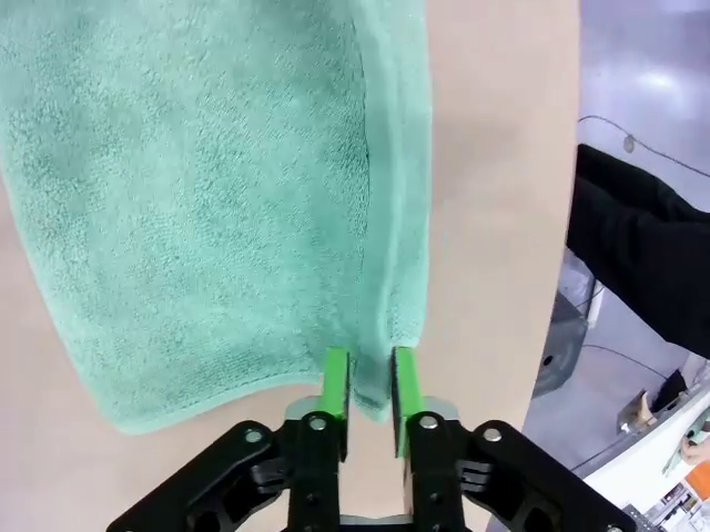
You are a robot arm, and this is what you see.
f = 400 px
Operator: how far away is the towel at pixel (x=368, y=367) from the spot at (x=401, y=23)
In cm, please. No need to be exact.
Robot: 15 centimetres
Operator: Out of the spot at (x=383, y=105) and the towel at pixel (x=368, y=367), which one is the farther away?
Robot: the towel at pixel (x=368, y=367)
Operator: which is nearer, the spot at (x=619, y=427) or the spot at (x=118, y=302)
Robot: the spot at (x=118, y=302)
